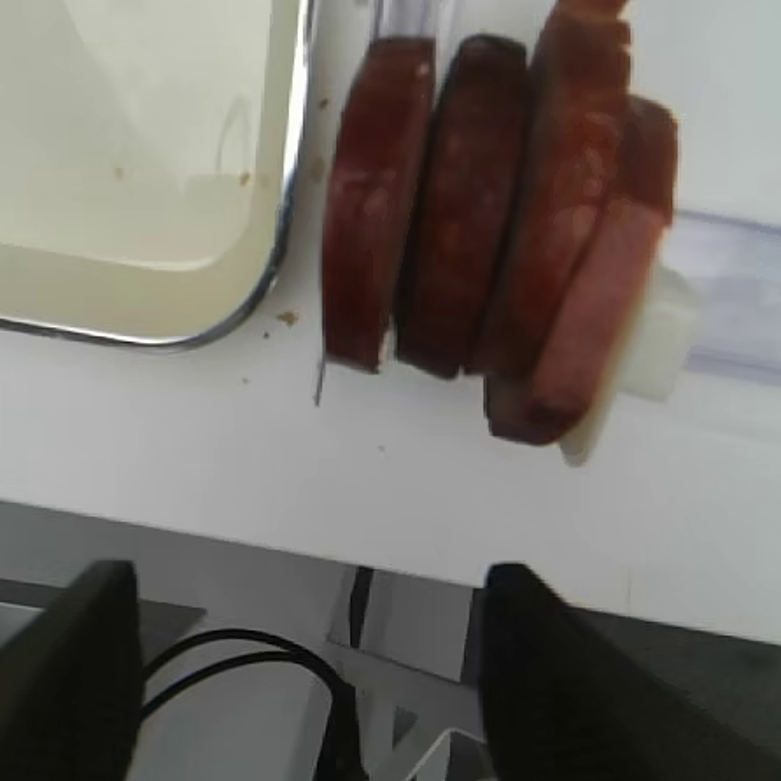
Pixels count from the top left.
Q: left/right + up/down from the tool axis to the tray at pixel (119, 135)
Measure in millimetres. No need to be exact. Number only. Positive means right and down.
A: (-41, -58)
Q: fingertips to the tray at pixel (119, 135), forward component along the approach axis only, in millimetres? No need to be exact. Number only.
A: 96
